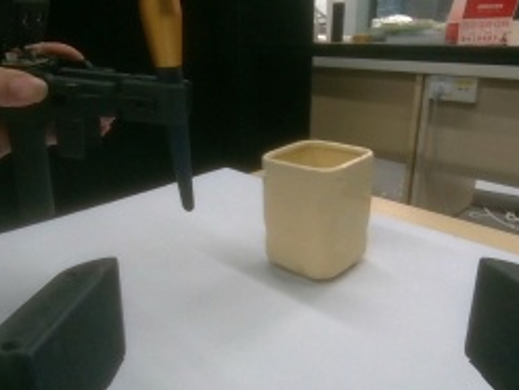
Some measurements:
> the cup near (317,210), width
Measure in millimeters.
96 millimeters
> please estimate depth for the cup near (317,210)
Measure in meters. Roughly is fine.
0.39 meters
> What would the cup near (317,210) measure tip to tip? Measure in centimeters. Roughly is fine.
14 centimeters
